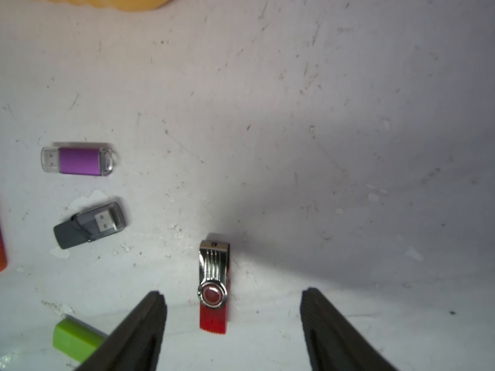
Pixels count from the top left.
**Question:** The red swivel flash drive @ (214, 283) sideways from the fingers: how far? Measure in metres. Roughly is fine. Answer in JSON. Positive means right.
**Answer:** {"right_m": -0.01}

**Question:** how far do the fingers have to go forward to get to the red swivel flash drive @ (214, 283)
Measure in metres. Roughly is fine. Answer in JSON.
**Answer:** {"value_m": 0.03}

